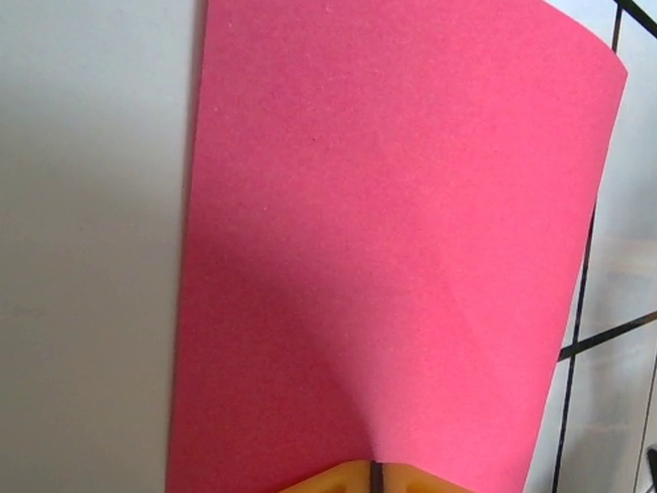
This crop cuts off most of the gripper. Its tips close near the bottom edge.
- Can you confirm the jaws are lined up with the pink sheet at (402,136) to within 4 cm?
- no
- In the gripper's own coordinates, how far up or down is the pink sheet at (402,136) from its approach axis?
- 5.8 cm up
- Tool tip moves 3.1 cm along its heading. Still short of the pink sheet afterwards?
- no
